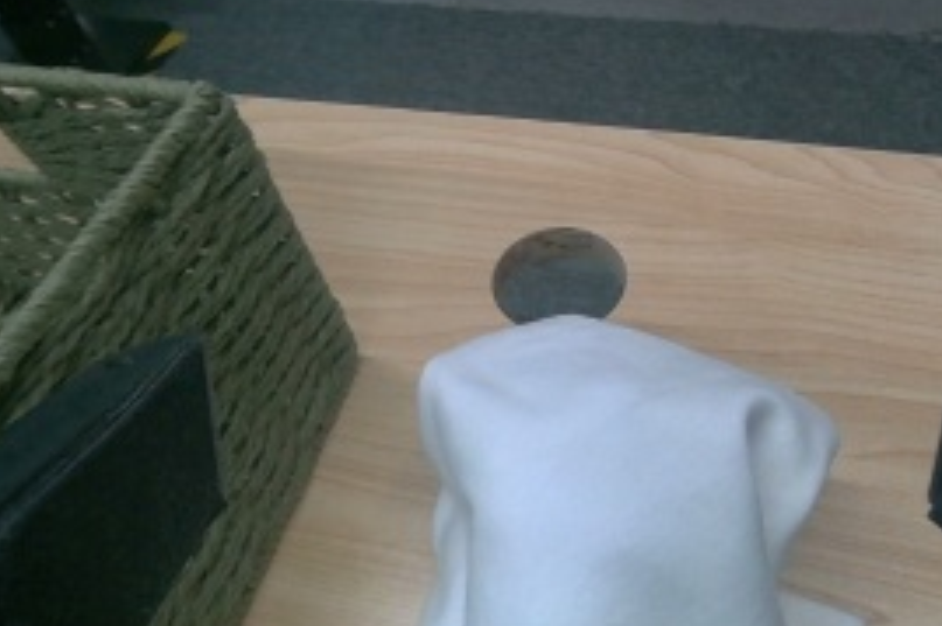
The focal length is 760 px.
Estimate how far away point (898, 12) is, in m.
1.277
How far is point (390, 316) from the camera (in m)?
0.285
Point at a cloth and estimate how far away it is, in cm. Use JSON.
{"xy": [621, 536], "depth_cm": 15.0}
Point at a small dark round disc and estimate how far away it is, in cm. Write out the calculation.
Pixel: (558, 271)
Edge pixels: (491, 279), (623, 268)
Apparent size = sqrt((623 - 491)^2 + (279 - 268)^2) = 132 px
Real size ≈ 5.0 cm
Depth = focal length * real size / apparent size = 760 * 5.0 / 132 = 28.8 cm
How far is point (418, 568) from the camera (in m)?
0.227
